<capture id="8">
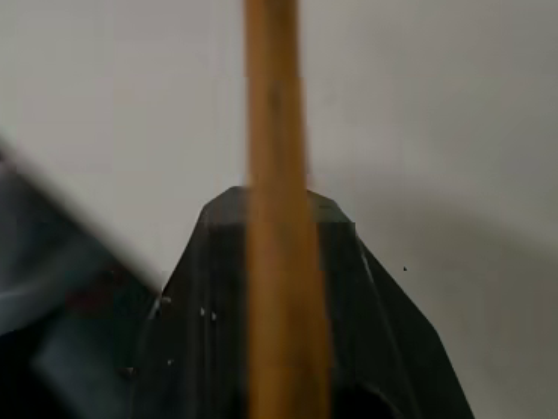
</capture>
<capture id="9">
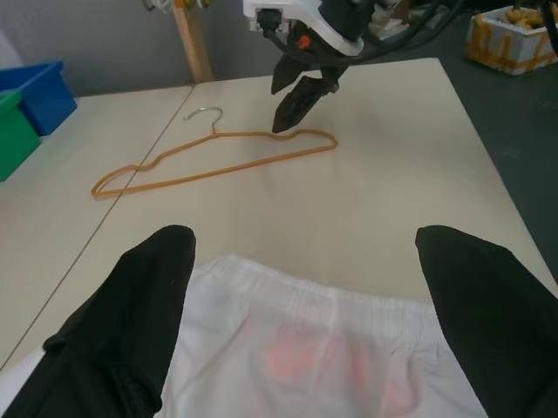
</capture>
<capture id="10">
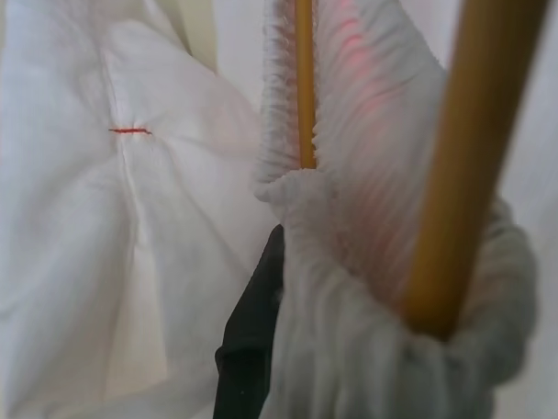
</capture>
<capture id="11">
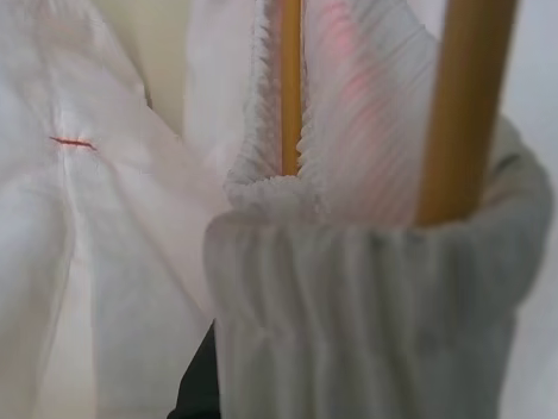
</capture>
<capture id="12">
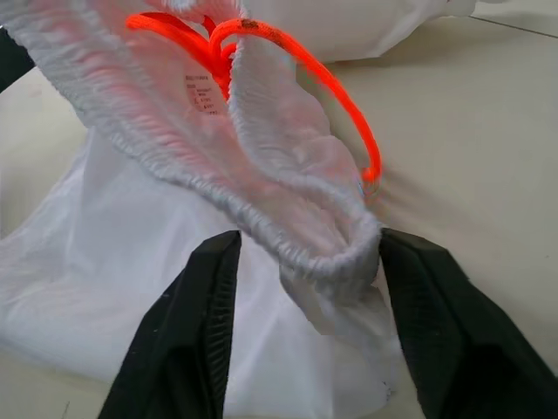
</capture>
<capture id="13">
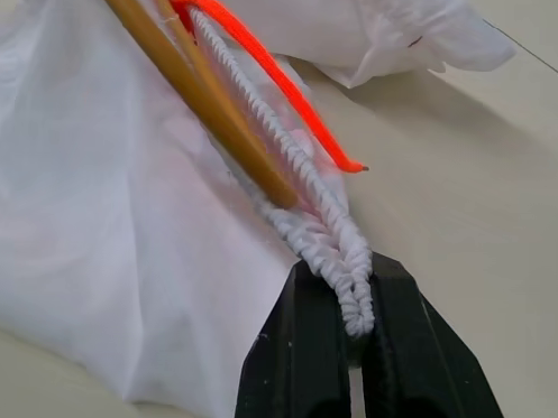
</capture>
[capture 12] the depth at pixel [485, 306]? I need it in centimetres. 6.3 centimetres
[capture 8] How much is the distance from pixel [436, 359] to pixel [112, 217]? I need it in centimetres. 9.8 centimetres
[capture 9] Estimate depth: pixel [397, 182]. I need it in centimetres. 33.0 centimetres
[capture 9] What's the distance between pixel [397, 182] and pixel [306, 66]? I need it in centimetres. 14.1 centimetres
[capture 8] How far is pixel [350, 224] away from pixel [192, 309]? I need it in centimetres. 2.3 centimetres
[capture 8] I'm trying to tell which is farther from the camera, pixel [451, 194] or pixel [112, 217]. Pixel [112, 217]
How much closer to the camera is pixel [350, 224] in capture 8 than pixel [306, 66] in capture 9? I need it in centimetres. 25.3 centimetres
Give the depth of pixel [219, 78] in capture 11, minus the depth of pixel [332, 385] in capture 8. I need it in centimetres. 12.5 centimetres
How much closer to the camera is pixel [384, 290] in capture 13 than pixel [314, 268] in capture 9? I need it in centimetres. 19.9 centimetres
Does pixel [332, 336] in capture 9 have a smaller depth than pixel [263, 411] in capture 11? No
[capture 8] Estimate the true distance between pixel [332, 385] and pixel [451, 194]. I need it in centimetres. 6.4 centimetres
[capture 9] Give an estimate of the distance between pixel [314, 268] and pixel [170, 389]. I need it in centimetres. 12.8 centimetres
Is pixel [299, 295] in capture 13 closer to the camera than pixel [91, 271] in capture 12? Yes
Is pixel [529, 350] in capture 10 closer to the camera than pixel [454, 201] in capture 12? Yes
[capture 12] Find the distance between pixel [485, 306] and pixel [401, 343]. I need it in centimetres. 2.3 centimetres
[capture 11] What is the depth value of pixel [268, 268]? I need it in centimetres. 7.2 centimetres
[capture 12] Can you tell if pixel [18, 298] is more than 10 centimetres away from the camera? Yes
